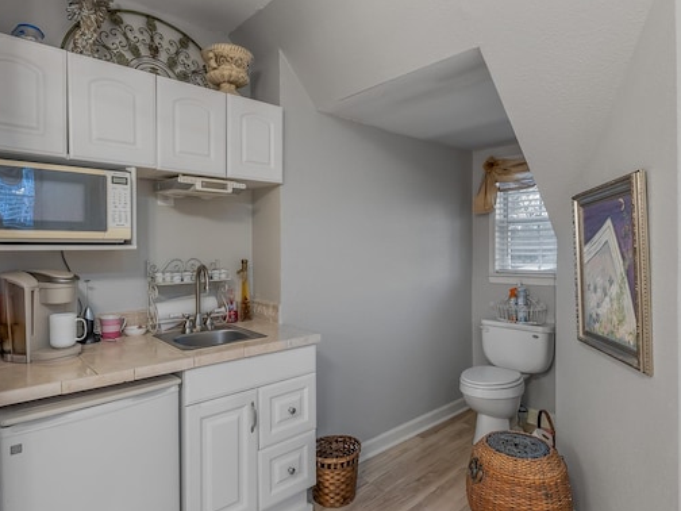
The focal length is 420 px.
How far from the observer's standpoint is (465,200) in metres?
3.74

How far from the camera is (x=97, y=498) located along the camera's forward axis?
1.51 m

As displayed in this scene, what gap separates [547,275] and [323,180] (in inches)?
76.4

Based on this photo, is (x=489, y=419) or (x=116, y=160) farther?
(x=489, y=419)

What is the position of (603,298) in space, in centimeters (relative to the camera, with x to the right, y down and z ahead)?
(104, 17, 167)

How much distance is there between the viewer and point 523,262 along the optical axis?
3.44 metres

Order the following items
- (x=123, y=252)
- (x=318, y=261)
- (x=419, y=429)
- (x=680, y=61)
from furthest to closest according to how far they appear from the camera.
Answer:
1. (x=419, y=429)
2. (x=318, y=261)
3. (x=123, y=252)
4. (x=680, y=61)

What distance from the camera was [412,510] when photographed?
2.25 m

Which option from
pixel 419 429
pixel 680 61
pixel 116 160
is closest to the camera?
pixel 680 61

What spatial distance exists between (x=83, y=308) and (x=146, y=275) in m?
0.33

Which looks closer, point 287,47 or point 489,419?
point 287,47

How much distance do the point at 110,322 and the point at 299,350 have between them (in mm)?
910

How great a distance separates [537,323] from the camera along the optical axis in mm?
3140

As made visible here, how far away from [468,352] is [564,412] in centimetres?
155

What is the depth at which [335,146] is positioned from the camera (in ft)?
8.81

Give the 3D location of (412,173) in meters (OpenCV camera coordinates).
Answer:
(0.56, -0.63, 3.23)

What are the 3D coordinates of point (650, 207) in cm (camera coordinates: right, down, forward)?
(99, -15, 134)

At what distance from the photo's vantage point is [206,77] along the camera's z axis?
7.54 feet

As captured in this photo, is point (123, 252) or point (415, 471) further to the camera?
point (415, 471)

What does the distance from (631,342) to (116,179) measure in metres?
2.10

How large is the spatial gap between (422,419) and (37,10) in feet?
11.1

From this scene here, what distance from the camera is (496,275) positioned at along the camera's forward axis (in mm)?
3609

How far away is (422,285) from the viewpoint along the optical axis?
130 inches
